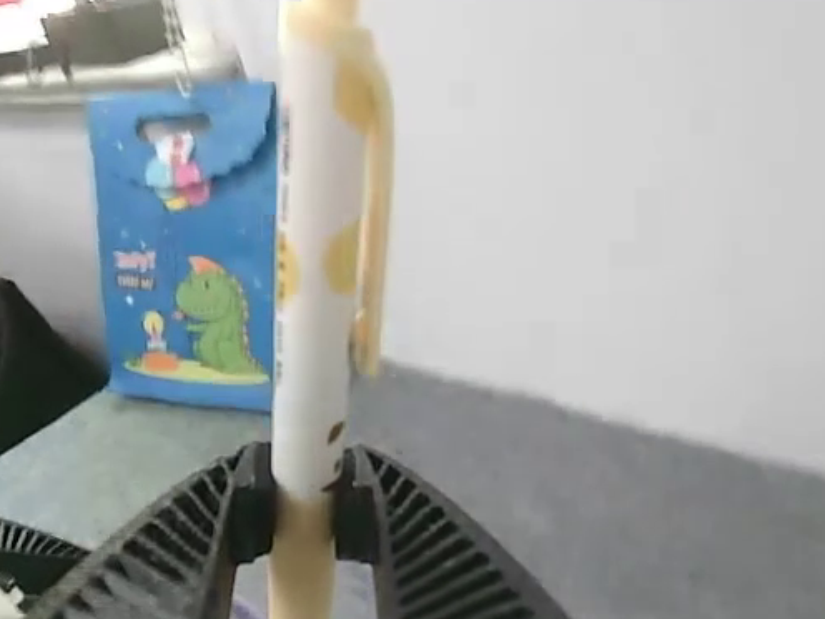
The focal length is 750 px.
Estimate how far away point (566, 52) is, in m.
0.485
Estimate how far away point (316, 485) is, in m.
0.125
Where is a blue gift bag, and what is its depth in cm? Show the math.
Position in the image: (185, 255)
Opposite edges: (181, 93), (190, 403)
Span in the image = √((190 - 181)² + (403 - 93)²) = 310 px
Physical span ≈ 27.9 cm
Distance = focal length × physical span / span in the image = 750 × 27.9 / 310 = 67.5 cm
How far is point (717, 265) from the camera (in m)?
0.486
